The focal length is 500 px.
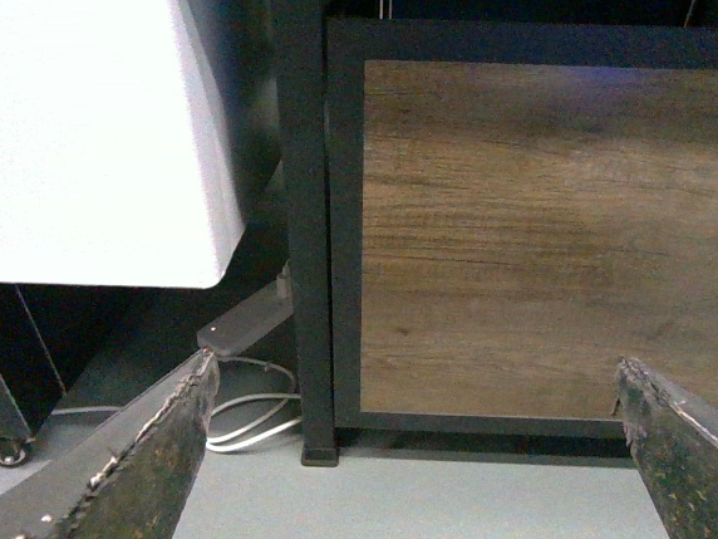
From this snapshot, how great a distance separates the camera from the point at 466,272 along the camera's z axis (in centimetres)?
47.6

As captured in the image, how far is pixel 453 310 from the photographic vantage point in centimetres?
50.5

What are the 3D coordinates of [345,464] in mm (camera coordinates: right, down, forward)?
(-18, 273, 703)

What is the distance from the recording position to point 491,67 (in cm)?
36.9

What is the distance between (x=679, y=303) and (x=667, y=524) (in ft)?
1.547

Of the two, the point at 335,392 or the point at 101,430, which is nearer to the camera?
the point at 101,430

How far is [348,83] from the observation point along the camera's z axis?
384 millimetres

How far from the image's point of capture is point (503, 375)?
21.82 inches

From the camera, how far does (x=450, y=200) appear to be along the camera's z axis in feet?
1.422

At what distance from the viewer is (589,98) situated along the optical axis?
1.235ft

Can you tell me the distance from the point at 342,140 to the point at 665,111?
0.254 metres

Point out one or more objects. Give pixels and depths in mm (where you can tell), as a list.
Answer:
- white cable (256, 436)
- black leg (304, 209): 445 mm
- white cabinet (83, 109)
- grey floor (411, 511)

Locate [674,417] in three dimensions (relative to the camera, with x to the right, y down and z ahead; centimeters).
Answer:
(5.3, 2.5, 8.2)

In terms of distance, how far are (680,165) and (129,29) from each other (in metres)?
0.429

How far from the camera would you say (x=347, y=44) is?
370 mm

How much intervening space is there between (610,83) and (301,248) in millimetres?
290

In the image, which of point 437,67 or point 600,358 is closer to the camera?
point 437,67

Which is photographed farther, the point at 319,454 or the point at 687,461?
the point at 319,454
